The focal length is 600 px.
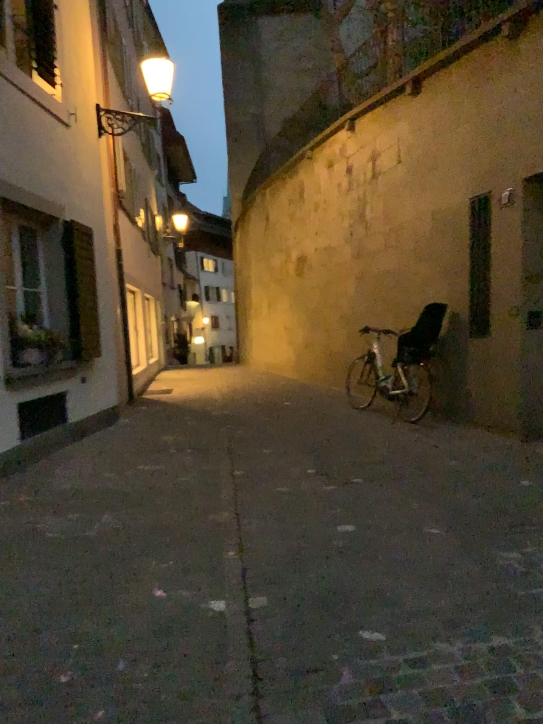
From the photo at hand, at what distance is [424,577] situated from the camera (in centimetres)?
289

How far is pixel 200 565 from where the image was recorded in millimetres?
3211

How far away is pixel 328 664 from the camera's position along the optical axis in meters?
2.26

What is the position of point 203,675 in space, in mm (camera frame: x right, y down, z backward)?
(-245, 1185, -2217)

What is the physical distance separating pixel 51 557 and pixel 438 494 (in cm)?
249

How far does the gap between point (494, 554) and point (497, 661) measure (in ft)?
3.11

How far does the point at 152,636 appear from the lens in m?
2.51

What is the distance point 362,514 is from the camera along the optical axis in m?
3.84

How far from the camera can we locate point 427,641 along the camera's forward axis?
2.35 m

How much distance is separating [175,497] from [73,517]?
731 millimetres

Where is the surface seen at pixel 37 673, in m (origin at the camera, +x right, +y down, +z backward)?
(-0.86, 1.18, -2.23)

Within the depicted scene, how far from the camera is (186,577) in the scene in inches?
121

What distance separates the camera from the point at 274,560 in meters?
3.25

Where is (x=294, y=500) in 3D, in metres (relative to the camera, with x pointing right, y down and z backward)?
(0.17, 1.04, -4.26)

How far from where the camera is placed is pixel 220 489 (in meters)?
4.55
